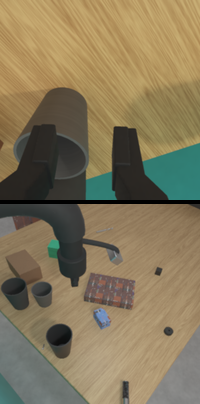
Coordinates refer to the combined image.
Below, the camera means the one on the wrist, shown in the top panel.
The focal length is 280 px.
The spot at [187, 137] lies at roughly 14 in from the camera.
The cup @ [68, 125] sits 10 in from the camera.
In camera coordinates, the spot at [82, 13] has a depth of 10 in.
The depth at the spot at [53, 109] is 11 in.
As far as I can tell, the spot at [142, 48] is 11 in from the camera.
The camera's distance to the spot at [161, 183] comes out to 21 in.
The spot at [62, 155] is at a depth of 12 in.
